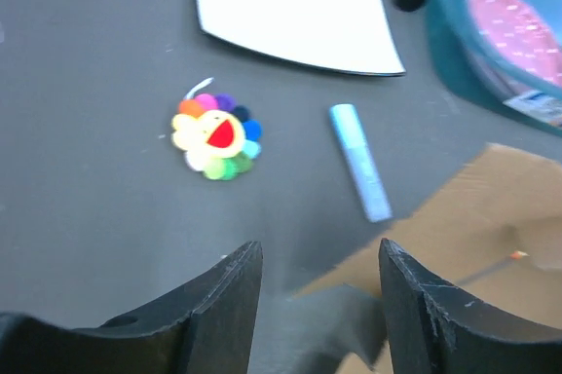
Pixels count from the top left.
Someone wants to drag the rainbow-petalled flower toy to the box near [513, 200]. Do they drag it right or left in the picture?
right

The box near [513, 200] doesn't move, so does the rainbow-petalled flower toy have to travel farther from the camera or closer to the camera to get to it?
closer

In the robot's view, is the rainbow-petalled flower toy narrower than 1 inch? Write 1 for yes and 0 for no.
0

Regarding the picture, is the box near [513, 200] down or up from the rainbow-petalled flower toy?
down

